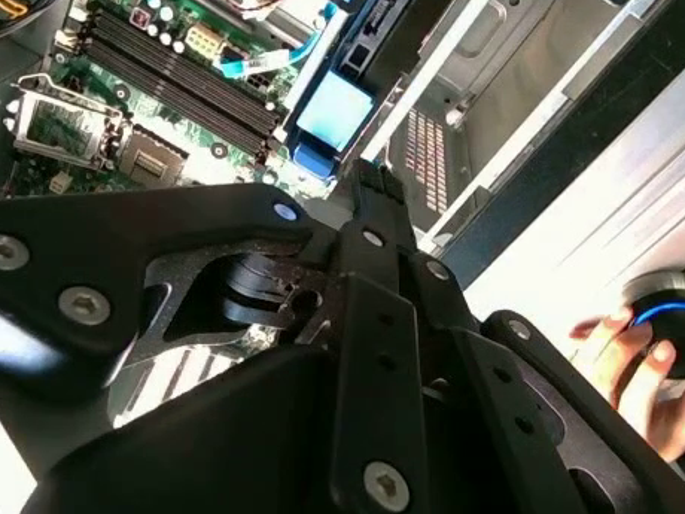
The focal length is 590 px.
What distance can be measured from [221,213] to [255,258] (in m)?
0.013

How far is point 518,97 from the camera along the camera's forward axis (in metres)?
0.303

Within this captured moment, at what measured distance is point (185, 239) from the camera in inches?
3.78

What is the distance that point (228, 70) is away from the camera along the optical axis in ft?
1.053

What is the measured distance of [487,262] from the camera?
0.791ft

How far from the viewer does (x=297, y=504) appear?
68 mm

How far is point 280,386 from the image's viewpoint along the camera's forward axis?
83 mm

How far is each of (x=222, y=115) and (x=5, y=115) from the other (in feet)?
0.476

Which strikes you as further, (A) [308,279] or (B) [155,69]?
(B) [155,69]

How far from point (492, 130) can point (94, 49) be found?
250 millimetres

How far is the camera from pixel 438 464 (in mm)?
84

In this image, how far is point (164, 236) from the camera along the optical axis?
93mm

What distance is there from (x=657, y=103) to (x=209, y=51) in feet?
0.923

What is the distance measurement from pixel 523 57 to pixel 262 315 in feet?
0.904

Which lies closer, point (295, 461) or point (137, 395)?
point (295, 461)

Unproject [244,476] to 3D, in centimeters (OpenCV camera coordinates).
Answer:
(-1.1, 2.5, 6.8)

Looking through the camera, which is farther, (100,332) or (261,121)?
(261,121)

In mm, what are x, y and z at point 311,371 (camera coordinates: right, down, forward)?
(-5, 17, 88)

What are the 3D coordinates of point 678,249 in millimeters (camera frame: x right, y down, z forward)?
(240, -6, 426)

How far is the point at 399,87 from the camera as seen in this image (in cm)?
22.6

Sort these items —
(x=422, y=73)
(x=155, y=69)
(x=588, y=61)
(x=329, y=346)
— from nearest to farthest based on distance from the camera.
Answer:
(x=329, y=346) < (x=588, y=61) < (x=422, y=73) < (x=155, y=69)

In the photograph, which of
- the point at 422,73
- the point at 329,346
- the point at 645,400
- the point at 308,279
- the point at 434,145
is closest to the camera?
the point at 329,346

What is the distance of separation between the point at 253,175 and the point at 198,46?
96mm
